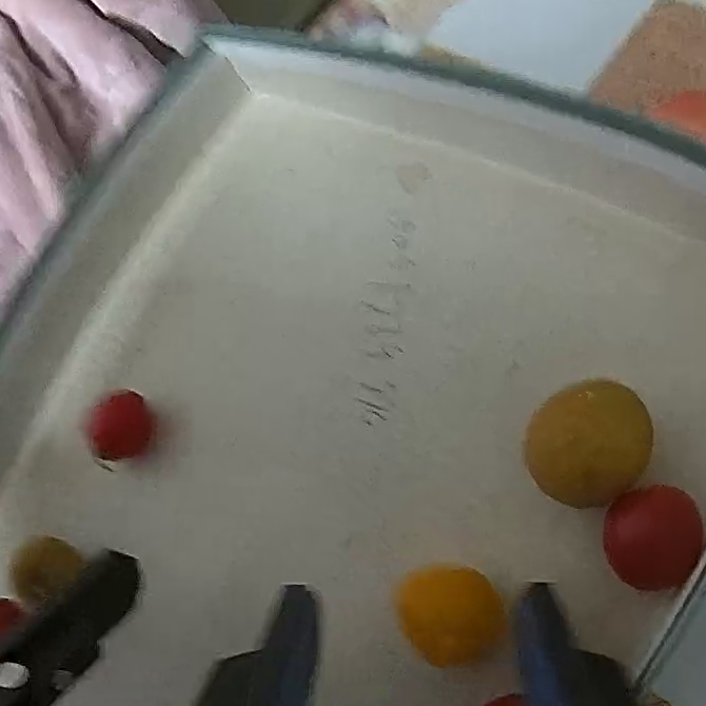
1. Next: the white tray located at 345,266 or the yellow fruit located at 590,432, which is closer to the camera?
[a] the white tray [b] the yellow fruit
b
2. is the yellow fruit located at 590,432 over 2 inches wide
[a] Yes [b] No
b
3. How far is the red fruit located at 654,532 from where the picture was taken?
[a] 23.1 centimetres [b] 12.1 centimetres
b
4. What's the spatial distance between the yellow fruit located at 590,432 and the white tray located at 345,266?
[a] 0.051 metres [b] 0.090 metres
b
